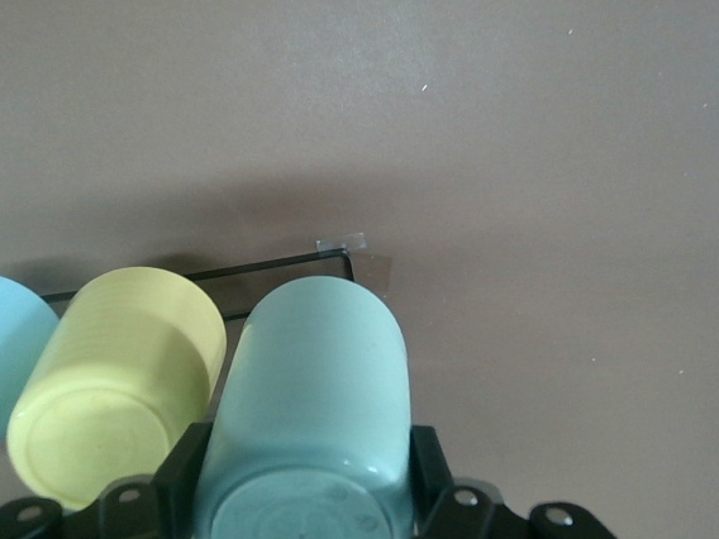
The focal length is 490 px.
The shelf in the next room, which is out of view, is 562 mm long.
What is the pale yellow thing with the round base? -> The pale yellow thing is a cup.
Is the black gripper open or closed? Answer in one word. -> Open
Checking: how far is the yellow cup at pixel (118, 395) from my camera right now? -> 16.5 cm.
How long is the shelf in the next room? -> The shelf in the next room is 562 mm long.
Is point (256, 96) or the mint-green cup at pixel (313, 395) the nearer one? -> The mint-green cup at pixel (313, 395).
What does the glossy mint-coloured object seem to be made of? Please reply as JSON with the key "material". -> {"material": "plastic"}
Less than 20 cm from the camera: is that where point (543, 109) is? Write 1 for yes and 0 for no. -> 0
